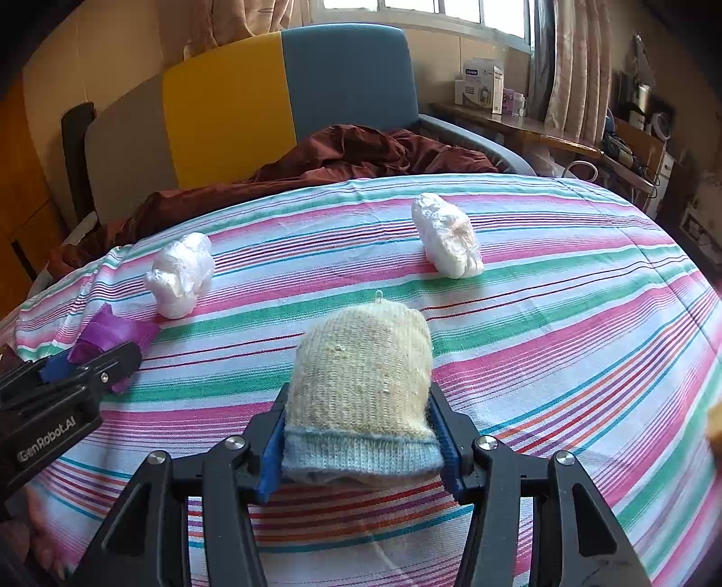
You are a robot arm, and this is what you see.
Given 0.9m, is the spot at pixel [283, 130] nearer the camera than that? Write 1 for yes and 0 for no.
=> 1
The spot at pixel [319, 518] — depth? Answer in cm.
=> 8.9
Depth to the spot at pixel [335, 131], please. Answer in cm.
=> 40.8
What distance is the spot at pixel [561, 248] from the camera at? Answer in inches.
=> 7.9
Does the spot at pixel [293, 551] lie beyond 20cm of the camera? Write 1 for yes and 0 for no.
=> 0
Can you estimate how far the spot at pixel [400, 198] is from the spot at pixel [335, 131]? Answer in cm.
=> 27.0
